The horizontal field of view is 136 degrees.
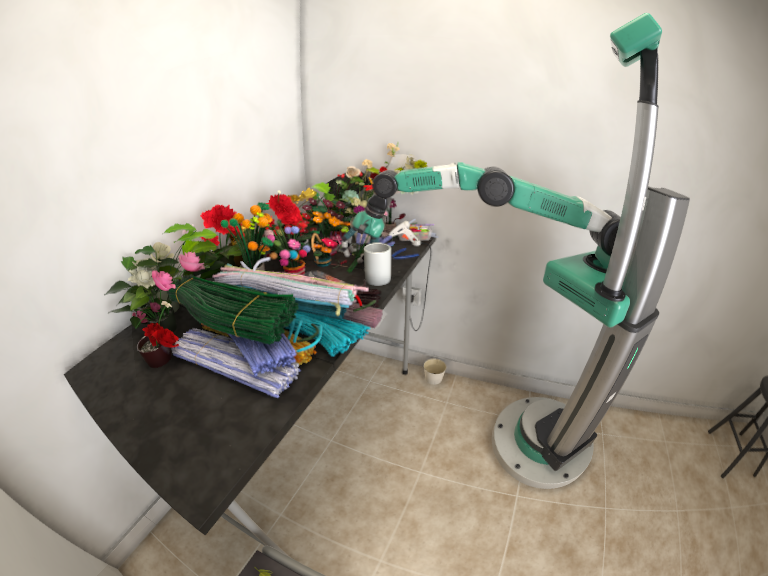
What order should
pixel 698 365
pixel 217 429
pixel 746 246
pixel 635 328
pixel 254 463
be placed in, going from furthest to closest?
pixel 698 365, pixel 746 246, pixel 635 328, pixel 217 429, pixel 254 463

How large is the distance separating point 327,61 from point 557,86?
0.92m

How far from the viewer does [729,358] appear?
3.002 ft

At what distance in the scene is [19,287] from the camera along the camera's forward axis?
0.40 meters

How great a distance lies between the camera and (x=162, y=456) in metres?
0.40

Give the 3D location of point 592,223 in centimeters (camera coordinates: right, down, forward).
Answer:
(57.5, -17.8, 74.9)

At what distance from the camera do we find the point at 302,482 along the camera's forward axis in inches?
42.21

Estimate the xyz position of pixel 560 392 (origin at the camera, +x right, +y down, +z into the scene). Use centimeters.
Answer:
(89.0, 52.7, 140.1)

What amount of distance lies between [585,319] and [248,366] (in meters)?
1.30

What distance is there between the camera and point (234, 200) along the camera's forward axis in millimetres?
1065

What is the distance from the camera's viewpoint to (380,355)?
5.746ft

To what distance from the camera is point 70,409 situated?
0.55 meters

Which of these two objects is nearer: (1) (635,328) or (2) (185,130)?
(1) (635,328)

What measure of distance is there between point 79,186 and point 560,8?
156.6cm

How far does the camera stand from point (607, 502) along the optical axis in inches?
34.37

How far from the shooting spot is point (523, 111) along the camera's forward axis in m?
0.95

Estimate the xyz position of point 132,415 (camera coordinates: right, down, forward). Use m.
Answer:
(-0.496, 0.251, 0.465)

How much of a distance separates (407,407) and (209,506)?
1.17 m

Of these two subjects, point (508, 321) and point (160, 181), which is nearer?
point (160, 181)

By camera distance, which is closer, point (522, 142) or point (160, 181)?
point (160, 181)

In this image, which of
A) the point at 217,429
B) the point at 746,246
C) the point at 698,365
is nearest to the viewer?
the point at 217,429

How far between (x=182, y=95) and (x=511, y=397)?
1832 mm

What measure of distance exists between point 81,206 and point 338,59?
109.7cm
